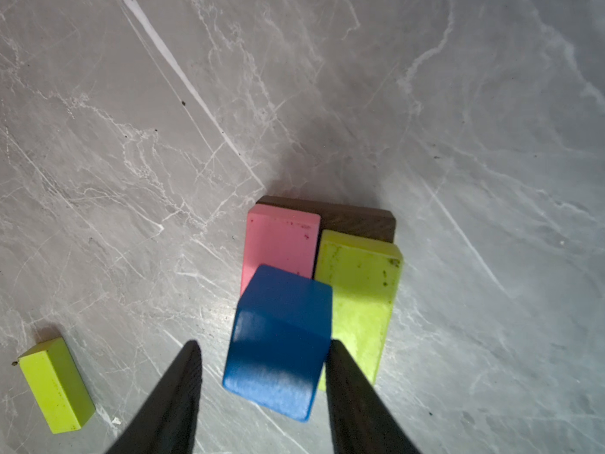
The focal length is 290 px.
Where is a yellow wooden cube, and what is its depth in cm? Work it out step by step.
Position in the image: (46, 363)
Endpoints: (37, 344), (77, 429)
Apparent span = sqrt((77 - 37)^2 + (429 - 344)^2) = 94 px
Actual span ≈ 6.4 cm
Depth = focal length * actual span / apparent span = 290 * 6.4 / 94 = 19.7 cm
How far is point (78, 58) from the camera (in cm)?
17.4
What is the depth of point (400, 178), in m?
0.142
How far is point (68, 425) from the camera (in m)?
0.209
